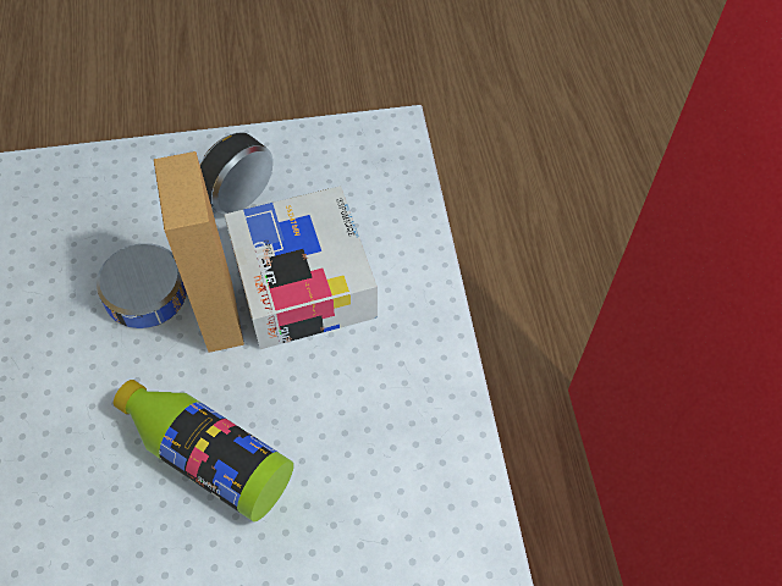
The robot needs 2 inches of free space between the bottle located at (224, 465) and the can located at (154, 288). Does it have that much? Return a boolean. true
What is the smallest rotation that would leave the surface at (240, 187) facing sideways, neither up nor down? approx. 0 degrees
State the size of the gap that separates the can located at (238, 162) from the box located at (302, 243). approx. 1 inch
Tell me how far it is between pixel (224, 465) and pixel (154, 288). approx. 8 inches
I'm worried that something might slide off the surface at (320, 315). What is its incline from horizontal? approx. 90 degrees
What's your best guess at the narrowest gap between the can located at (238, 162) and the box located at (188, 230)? approx. 3 inches
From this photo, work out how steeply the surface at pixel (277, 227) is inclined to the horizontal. approx. 0 degrees
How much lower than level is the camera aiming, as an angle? approx. 59 degrees
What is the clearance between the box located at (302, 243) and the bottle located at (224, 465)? approx. 3 inches
